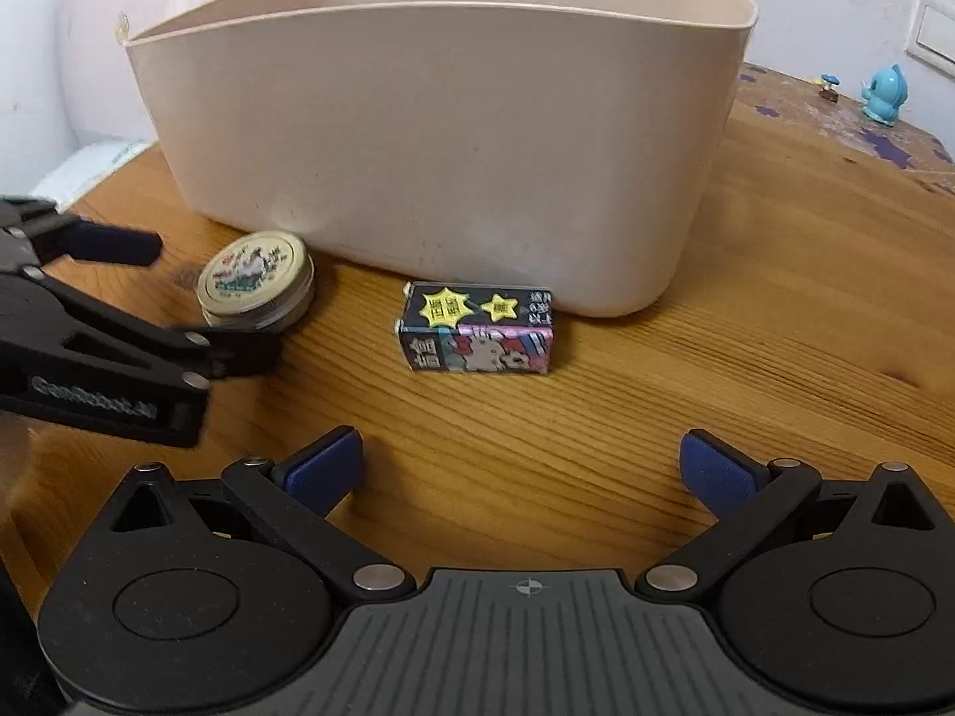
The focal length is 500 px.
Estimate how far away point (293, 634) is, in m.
0.043
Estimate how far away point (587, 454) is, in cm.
15.7
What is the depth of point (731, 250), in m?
0.234
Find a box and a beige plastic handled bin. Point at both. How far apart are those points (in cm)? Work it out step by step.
Box: pixel (452, 327), depth: about 16.3 cm
Beige plastic handled bin: pixel (452, 117), depth: about 13.3 cm
Difference across the image: about 6.1 cm
Depth difference = 16.3 - 13.3 = 3.0 cm
Distance = sqrt(difference across the image^2 + depth difference^2) = sqrt(6.1^2 + 3.0^2) = 6.8 cm
